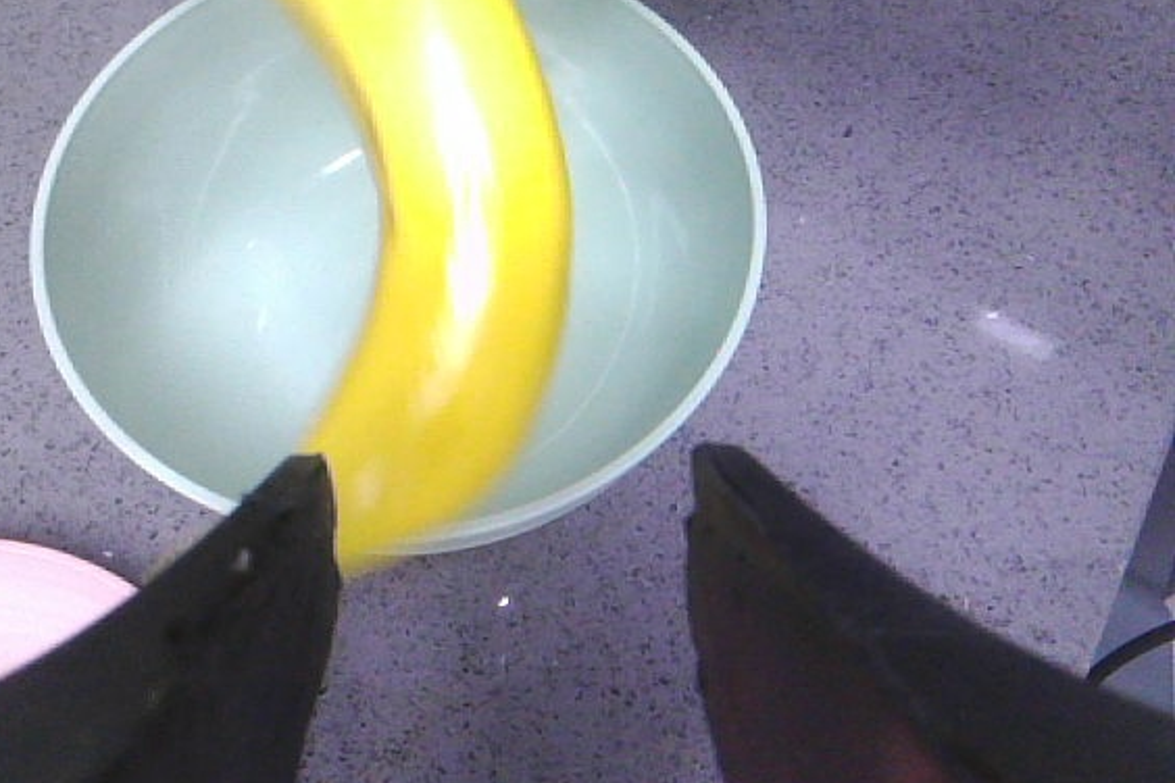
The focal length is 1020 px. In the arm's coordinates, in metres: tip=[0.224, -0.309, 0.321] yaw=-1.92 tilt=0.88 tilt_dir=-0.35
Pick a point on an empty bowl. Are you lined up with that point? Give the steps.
Empty bowl: pixel (178, 236)
Spot straight below the gripper: (474, 753)
Error right in the picture ≈ -0.097 m
Error up in the picture ≈ 0.138 m
Picture right, in the arm's axes = (cos(yaw), sin(yaw)) = (cos(-1.92), sin(-1.92)) = (-0.342, -0.940)
Picture up, in the arm's axes = (-sin(yaw), cos(yaw)) = (0.940, -0.342)
Move = error right × picture right + error up × picture up = -0.097 × (-0.342, -0.940) + 0.138 × (0.940, -0.342) = (0.163, 0.044) m
New position = tip + move = (0.224, -0.309) + (0.163, 0.044) = (0.387, -0.265) m
Distance to move = √(0.163² + 0.044²) = 0.169 m
Lined up (within 0.02 m)? 0.169 ≥ 0.02, so no
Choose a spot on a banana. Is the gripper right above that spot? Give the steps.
Banana: pixel (467, 236)
Spot straight below the gripper: (474, 753)
Error right in the picture ≈ -0.007 m
Error up in the picture ≈ 0.059 m
Picture right, in the arm's axes = (cos(yaw), sin(yaw)) = (cos(-1.92), sin(-1.92)) = (-0.342, -0.940)
Picture up, in the arm's axes = (-sin(yaw), cos(yaw)) = (0.940, -0.342)
Move = error right × picture right + error up × picture up = -0.007 × (-0.342, -0.940) + 0.059 × (0.940, -0.342) = (0.058, -0.014) m
New position = tip + move = (0.224, -0.309) + (0.058, -0.014) = (0.282, -0.323) m
Distance to move = √(0.058² + (-0.014)²) = 0.060 m
Lined up (within 0.02 m)? 0.060 ≥ 0.02, so no
